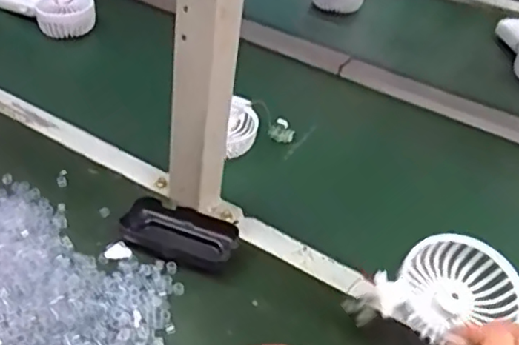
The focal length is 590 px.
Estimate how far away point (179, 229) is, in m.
0.552
